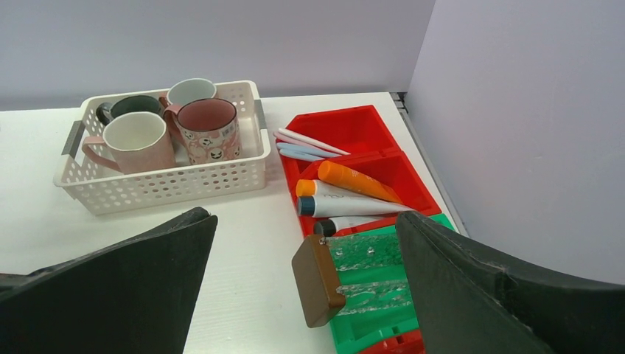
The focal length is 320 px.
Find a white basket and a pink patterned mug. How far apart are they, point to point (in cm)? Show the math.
White basket: pixel (111, 192), depth: about 44.5 cm
Pink patterned mug: pixel (203, 122), depth: about 45.9 cm
Gap in the image plane: about 16.1 cm
Depth gap = 45.9 - 44.5 = 1.4 cm
Total distance = sqrt(gap in the image plane^2 + depth gap^2) = sqrt(16.1^2 + 1.4^2) = 16.2 cm
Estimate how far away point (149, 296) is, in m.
0.09
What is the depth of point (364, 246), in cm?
37.0
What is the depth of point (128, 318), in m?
0.08
